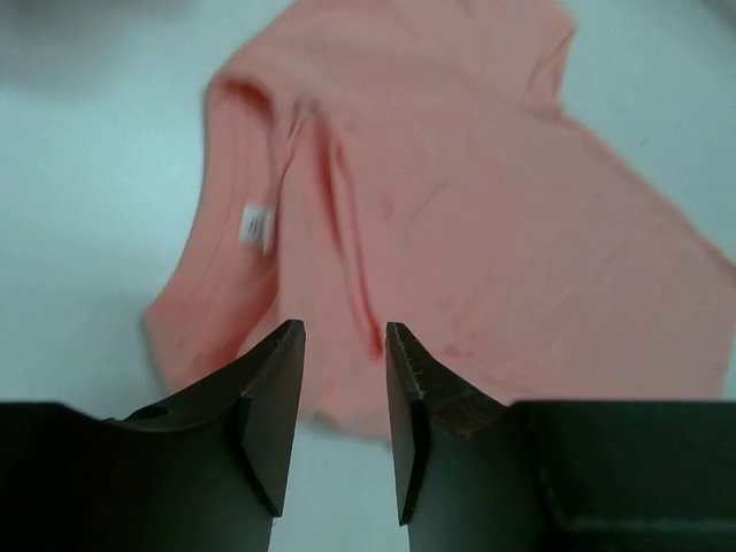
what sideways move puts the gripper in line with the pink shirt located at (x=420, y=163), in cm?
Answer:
Maybe 5.2 cm to the right.
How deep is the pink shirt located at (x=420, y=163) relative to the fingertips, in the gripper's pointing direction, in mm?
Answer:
Estimated 214 mm.
